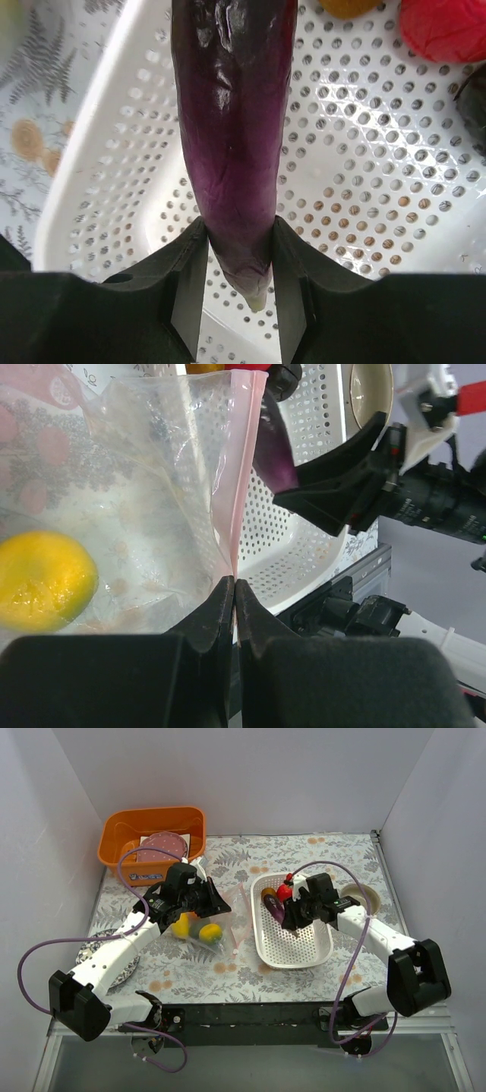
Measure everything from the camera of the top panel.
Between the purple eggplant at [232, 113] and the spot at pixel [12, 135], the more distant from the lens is the spot at pixel [12, 135].
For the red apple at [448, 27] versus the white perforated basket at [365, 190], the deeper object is the white perforated basket.
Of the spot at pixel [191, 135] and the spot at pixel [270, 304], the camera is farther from the spot at pixel [270, 304].
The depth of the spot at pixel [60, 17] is 254 millimetres.
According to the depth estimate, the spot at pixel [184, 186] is 241 millimetres from the camera.
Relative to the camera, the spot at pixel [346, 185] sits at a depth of 205 millimetres.
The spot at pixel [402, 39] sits 181 millimetres from the camera.
